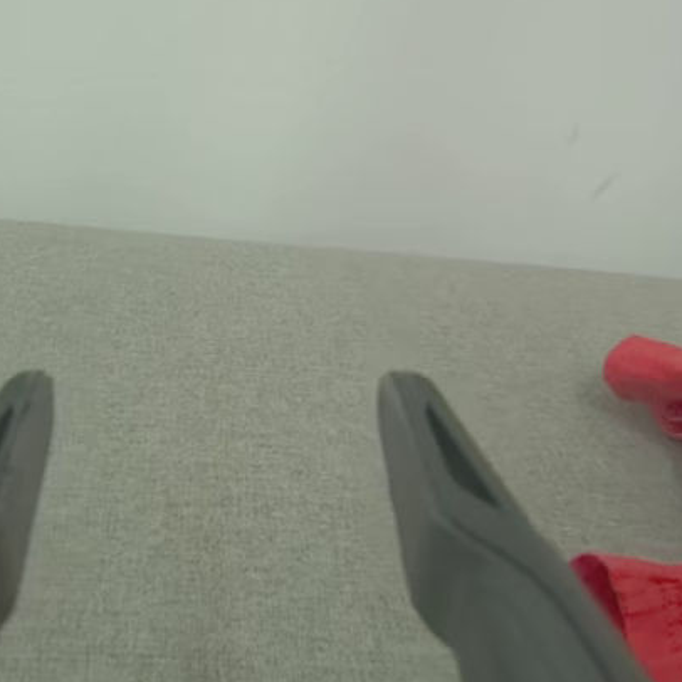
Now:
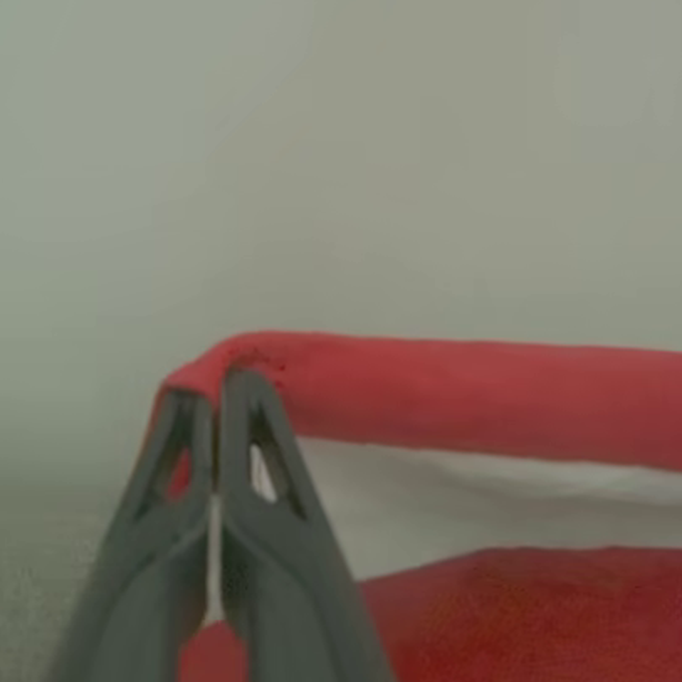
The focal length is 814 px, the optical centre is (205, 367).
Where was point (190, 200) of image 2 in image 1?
[369, 21]
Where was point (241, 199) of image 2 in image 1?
[401, 18]
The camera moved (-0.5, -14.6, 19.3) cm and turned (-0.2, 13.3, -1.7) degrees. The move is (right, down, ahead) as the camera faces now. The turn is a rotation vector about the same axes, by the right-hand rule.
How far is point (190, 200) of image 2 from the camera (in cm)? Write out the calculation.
In image 1: (369, 21)
Lens distortion: small
Corrected for the turn = (369, 21) rotated by (0.2, -13.3, 1.7) degrees = (188, 27)
Disparity in y = 27 - 200 = -173 px
Pixels from centre = 27 - 367 = -340 px
Depth = (focal length * move down - pixels from centre * move ahead) / disparity = (814 * (-14.6) - (-340) * 19.3) / (-173) = (-11884.4 - (-6562)) / (-173) = -5322.4 / (-173) = 30.8 cm
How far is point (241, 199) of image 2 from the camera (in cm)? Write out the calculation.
In image 1: (401, 18)
Lens distortion: small
Corrected for the turn = (401, 18) rotated by (0.2, -13.3, 1.7) degrees = (218, 28)
Disparity in y = 28 - 199 = -171 px
Pixels from centre = 28 - 367 = -339 px
Depth = (focal length * move down - pixels from centre * move ahead) / disparity = (814 * (-14.6) - (-339) * 19.3) / (-171) = (-11884.4 - (-6542.7)) / (-171) = -5341.7 / (-171) = 31.2 cm
